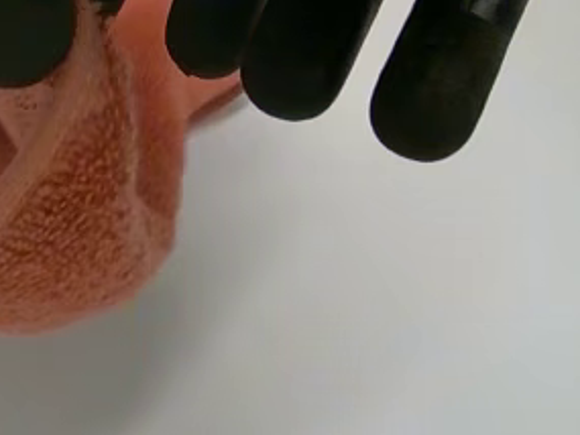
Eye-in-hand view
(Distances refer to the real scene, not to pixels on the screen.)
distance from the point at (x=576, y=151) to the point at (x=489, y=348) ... 7.2 inches
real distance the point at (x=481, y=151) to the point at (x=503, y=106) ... 1.9 inches
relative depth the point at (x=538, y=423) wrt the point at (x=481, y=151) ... -2.7 inches
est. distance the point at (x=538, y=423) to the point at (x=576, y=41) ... 12.1 inches
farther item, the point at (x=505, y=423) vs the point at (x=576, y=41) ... the point at (x=576, y=41)
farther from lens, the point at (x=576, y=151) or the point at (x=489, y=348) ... the point at (x=576, y=151)
